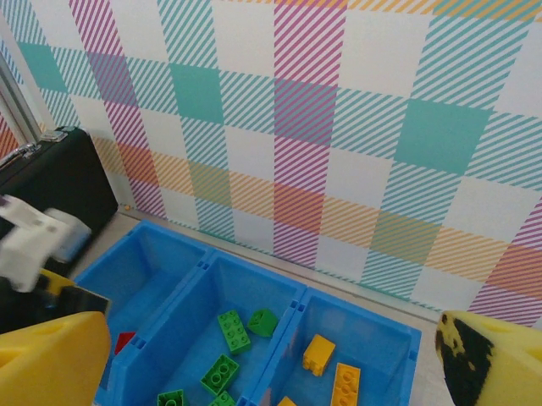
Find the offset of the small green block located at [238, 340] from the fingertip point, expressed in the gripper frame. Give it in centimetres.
Left by 5 cm, down by 33 cm and forward by 29 cm.
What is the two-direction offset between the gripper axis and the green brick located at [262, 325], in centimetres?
Left by 1 cm and down by 32 cm.
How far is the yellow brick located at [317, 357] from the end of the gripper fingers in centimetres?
~42 cm.
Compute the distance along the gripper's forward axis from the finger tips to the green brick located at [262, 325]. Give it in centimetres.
~31 cm.
